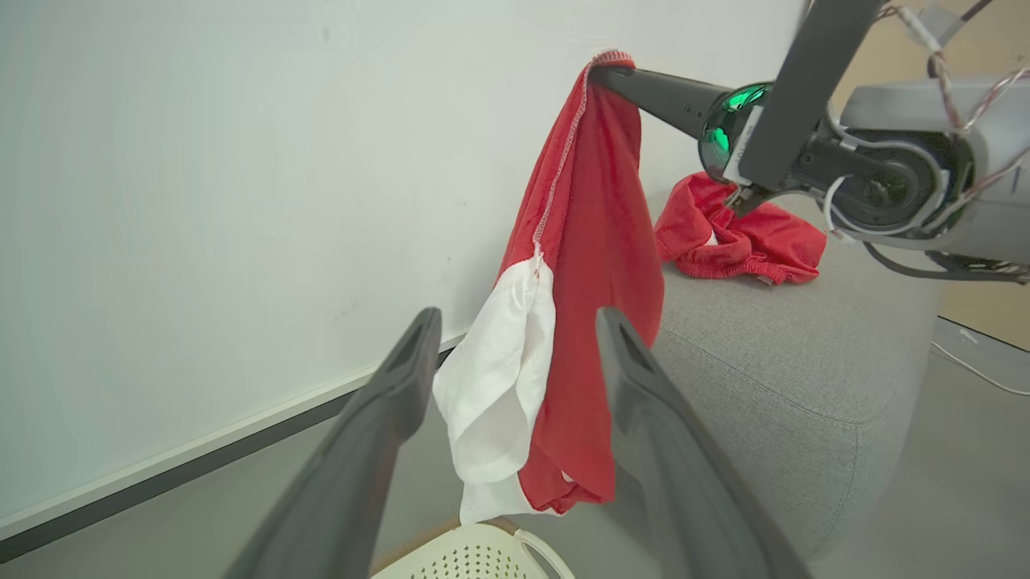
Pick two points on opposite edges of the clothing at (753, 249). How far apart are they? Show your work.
Actual span ~ 20.8 cm
Edge pixels: (664, 208), (813, 278)
Apparent span = sqrt((813 - 664)**2 + (278 - 208)**2) = 165 px
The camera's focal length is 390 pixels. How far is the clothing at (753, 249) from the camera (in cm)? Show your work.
Depth = focal length * actual span / apparent span = 390 * 20.8 / 165 = 49.2 cm
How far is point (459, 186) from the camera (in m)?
0.690
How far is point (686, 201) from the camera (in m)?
0.487
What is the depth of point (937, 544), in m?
0.578
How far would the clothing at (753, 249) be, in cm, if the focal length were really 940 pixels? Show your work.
Depth = focal length * actual span / apparent span = 940 * 20.8 / 165 = 118.5 cm
